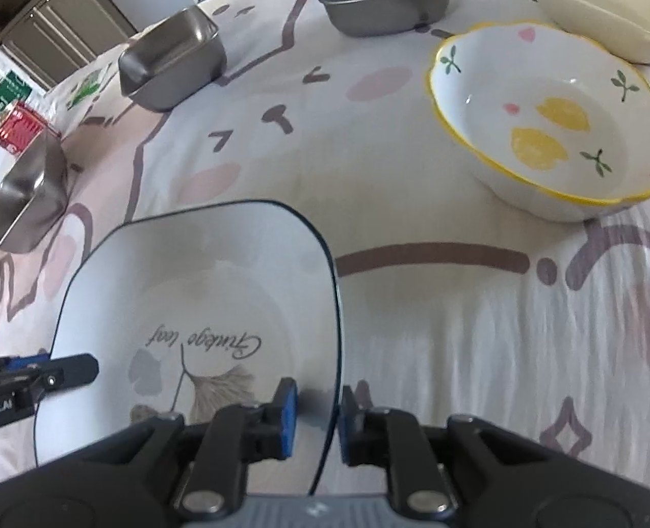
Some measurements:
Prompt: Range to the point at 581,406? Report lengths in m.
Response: 0.140 meters

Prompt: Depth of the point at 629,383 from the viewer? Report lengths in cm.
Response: 13.5 centimeters

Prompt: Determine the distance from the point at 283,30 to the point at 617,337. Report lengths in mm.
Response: 373 millimeters

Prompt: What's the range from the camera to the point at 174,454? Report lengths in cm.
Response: 7.1 centimeters

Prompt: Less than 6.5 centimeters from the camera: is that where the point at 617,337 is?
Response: No

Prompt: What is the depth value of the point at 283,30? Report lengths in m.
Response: 0.326 meters

